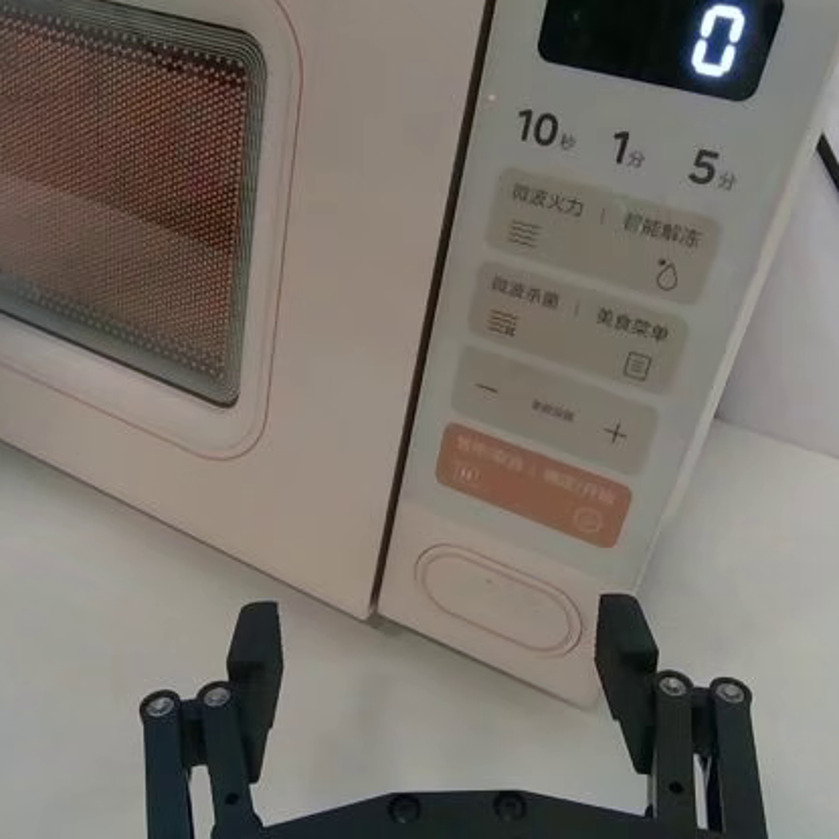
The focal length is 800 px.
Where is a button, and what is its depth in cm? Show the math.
Location: (502, 599)
Edges: (417, 562), (578, 637)
Size in the image = √((578 - 417)² + (637 - 562)²) = 178 px
True size ≈ 5.7 cm
Depth = focal length × true size / size in the image = 800 × 5.7 / 178 = 25.6 cm
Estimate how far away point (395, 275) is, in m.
0.236
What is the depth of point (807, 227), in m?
0.461
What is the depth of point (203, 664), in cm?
27.2
